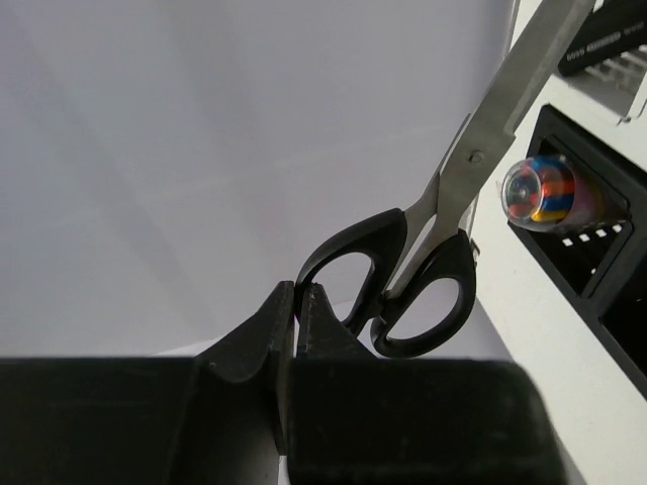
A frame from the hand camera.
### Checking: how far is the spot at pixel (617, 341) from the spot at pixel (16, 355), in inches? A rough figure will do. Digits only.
37

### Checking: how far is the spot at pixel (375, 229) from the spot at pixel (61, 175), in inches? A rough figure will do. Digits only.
20

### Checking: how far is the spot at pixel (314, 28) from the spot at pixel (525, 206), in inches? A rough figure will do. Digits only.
13

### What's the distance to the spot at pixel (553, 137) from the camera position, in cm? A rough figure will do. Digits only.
24

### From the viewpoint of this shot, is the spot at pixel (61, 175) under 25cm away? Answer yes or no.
No.

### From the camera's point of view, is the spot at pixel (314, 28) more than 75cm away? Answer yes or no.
No.

